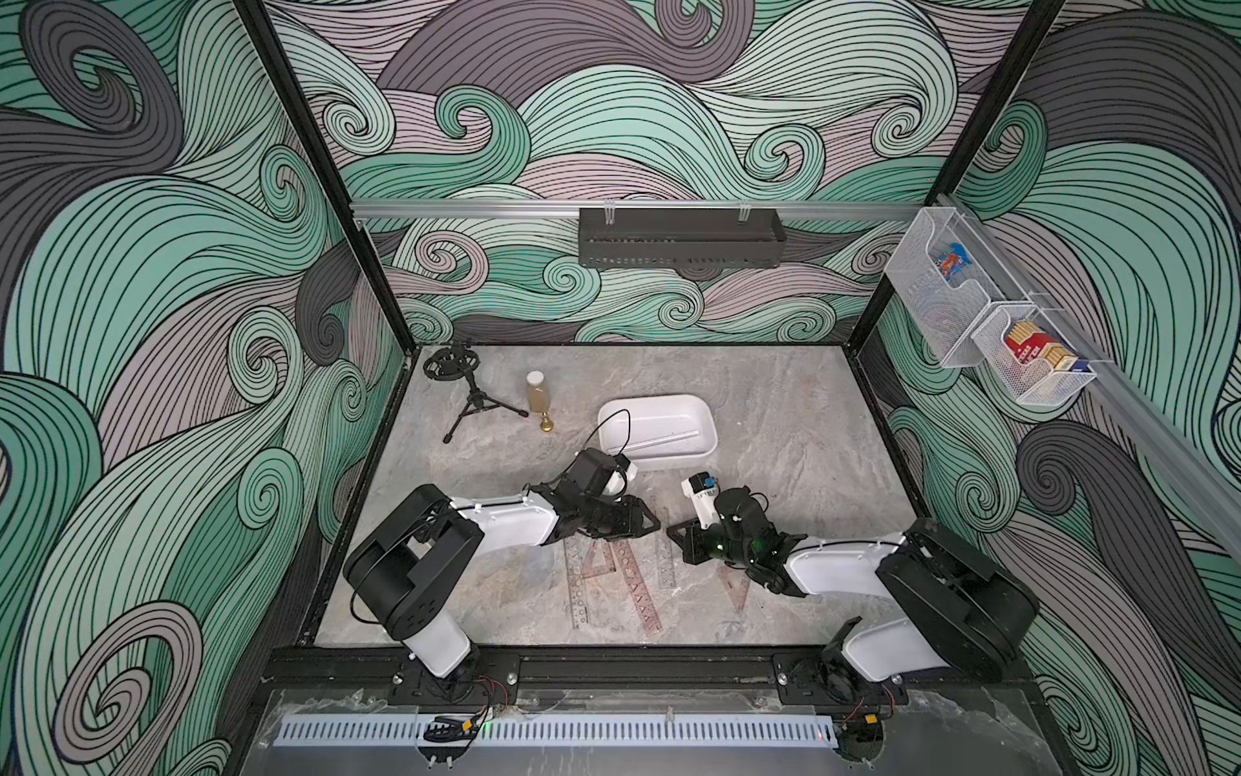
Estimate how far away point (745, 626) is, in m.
0.805
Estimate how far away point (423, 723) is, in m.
0.715
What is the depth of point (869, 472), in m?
0.998
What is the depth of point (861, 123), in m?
0.866
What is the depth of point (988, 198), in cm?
84.5
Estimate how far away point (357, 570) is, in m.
0.466
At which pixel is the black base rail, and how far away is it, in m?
(494, 670), 0.751 m
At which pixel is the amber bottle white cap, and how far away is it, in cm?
(538, 387), 103.6 cm
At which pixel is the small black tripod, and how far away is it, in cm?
(450, 363), 87.4 cm
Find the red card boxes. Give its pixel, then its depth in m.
(1028, 341), 0.673 m
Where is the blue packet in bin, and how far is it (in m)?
(957, 257), 0.848 m
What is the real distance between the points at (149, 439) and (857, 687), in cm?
97.0
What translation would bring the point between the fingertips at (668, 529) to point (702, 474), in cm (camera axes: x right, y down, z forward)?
5.2, -11.8, -6.7
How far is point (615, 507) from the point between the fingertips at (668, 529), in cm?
15.7
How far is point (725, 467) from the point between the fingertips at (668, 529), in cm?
19.9
